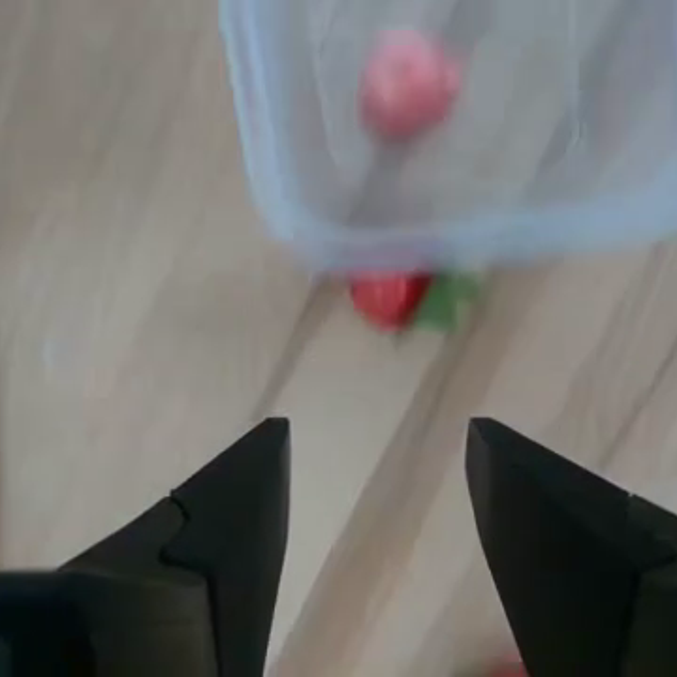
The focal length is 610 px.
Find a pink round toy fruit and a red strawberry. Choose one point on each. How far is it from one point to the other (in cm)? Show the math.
Pink round toy fruit: pixel (412, 74), depth ≈ 19.2 cm
Red strawberry: pixel (388, 292), depth ≈ 19.5 cm
Offset in the image plane ≈ 6.9 cm
Depth offset = 19.5 - 19.2 = 0.3 cm
Straight-line distance = √(offset in the image plane² + depth offset²) = √(6.9² + 0.3²) = 6.9 cm
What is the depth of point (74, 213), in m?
0.20
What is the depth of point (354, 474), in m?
0.21
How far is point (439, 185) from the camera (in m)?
0.20
